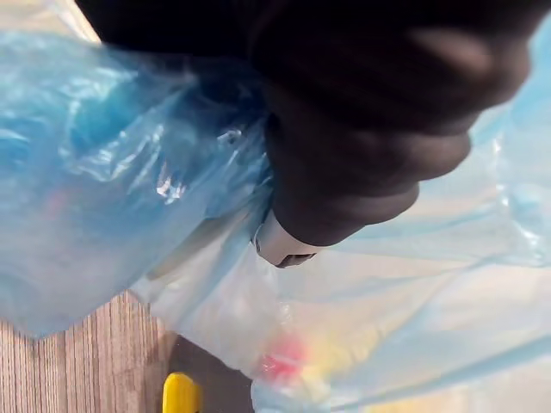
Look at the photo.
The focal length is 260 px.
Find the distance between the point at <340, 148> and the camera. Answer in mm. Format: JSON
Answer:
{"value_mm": 91}
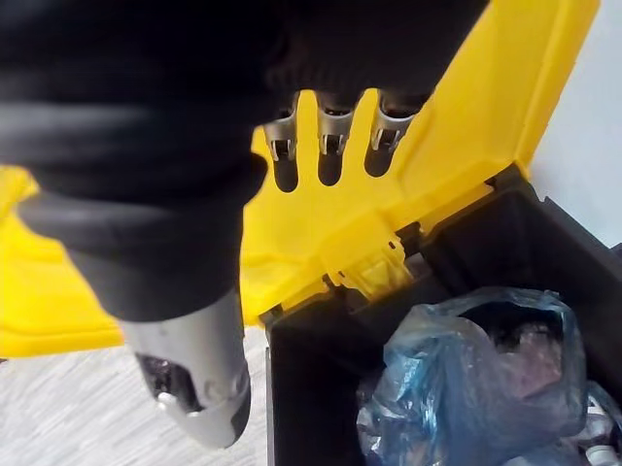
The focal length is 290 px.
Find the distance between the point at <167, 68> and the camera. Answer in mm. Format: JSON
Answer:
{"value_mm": 39}
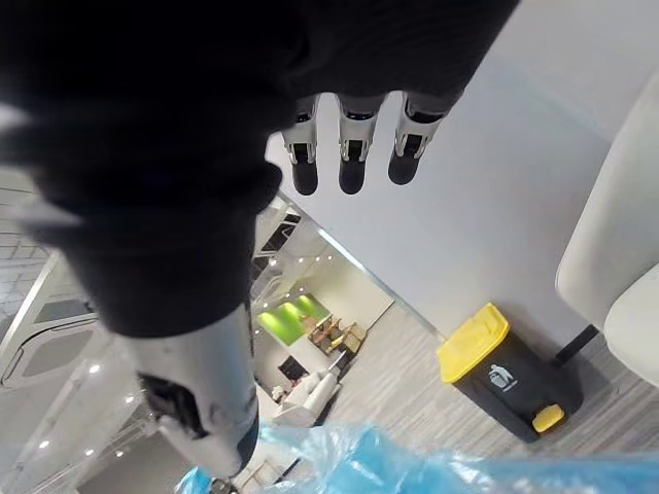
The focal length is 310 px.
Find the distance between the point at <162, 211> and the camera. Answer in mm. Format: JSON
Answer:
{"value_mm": 46}
